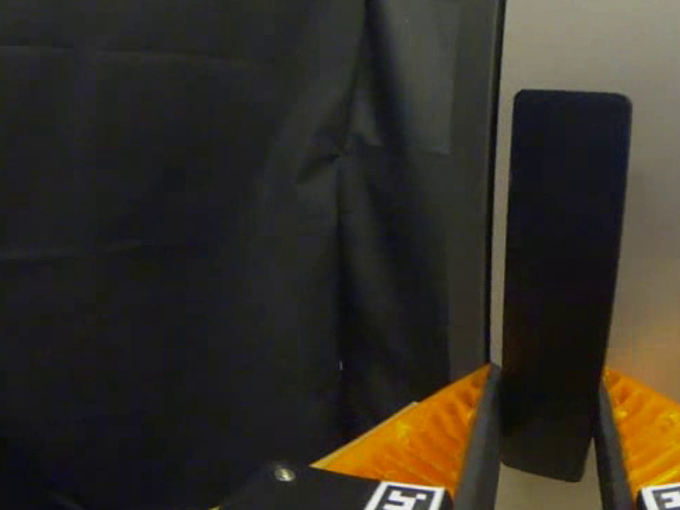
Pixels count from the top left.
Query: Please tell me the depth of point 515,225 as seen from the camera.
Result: about 111 millimetres
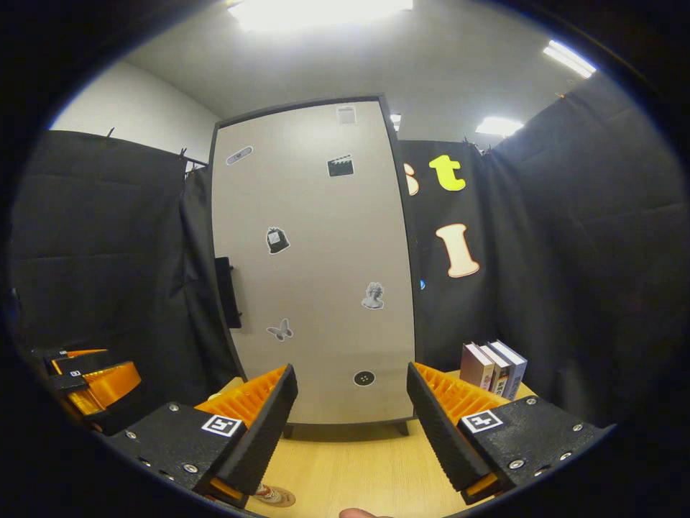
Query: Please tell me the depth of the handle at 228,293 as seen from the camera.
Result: about 399 millimetres
